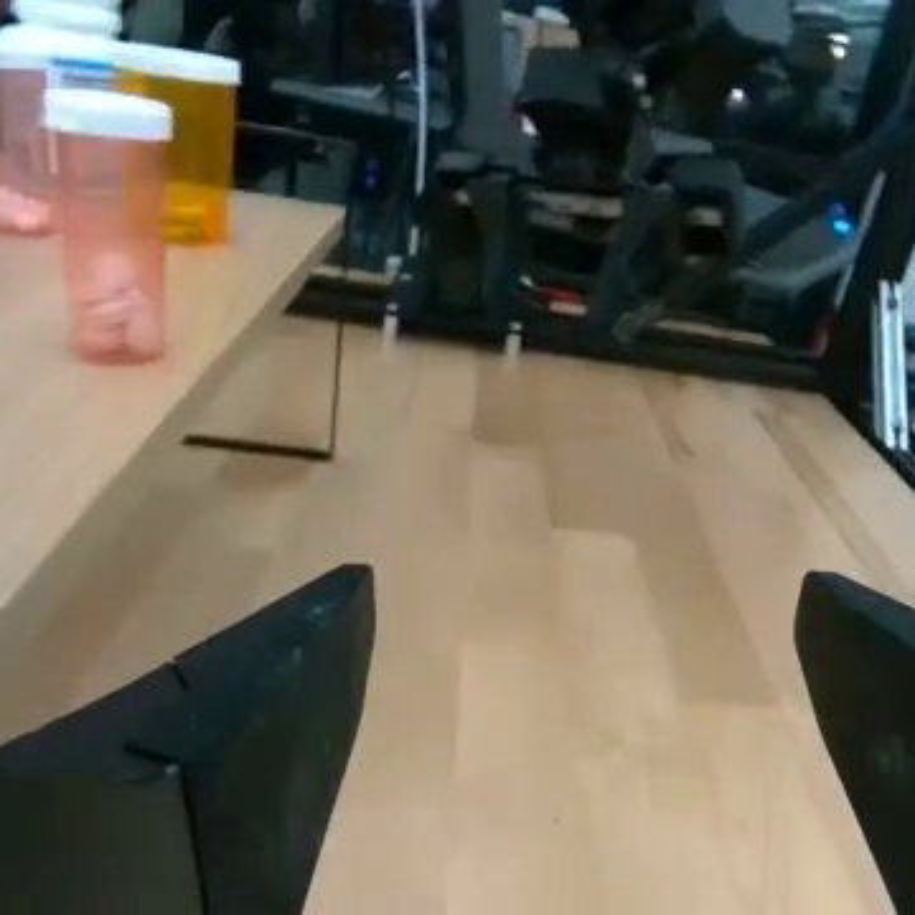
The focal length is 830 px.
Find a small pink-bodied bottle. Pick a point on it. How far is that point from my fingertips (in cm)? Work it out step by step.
Where the fingertips would meet: at (591, 611), depth ≈ 11.0 cm
Small pink-bodied bottle: at (110, 125), depth ≈ 18.7 cm
Forward = object depth - fingertip depth = 18.7 - 11.0 = 7.7 cm
Right of the fingertips ≈ -10.3 cm
Down from the fingertips ≈ -9.7 cm
Total distance = sqrt(forward^2 + right^2 + down^2) = sqrt(7.7^2 + (-10.3)^2 + (-9.7)^2) = 16.1 cm
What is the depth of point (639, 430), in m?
0.654
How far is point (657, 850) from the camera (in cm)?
28.8
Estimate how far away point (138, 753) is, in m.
0.061
